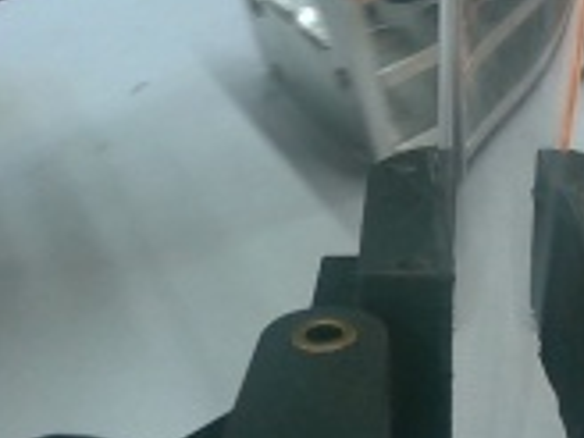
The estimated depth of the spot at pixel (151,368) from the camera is 23.1 cm.
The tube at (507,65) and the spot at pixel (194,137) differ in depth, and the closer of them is the tube at (507,65).
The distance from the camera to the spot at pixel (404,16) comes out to 24.7 cm.
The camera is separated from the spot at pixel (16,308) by 26.6 cm.
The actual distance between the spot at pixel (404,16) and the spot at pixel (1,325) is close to 16.0 cm.
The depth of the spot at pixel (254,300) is 23.9 cm.
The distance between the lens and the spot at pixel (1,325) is 26.2 cm.
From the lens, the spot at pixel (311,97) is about 28.6 cm away.
